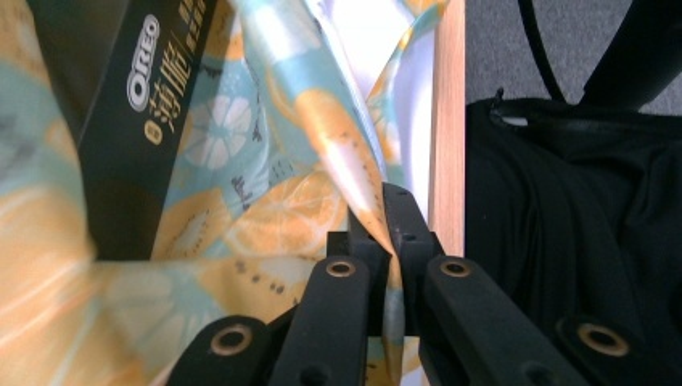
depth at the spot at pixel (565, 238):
22.4 cm
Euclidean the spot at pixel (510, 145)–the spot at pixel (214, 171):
20.9 cm
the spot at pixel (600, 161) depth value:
24.7 cm
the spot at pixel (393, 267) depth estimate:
8.1 cm
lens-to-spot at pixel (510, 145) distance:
25.8 cm
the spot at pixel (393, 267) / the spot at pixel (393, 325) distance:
1.3 cm
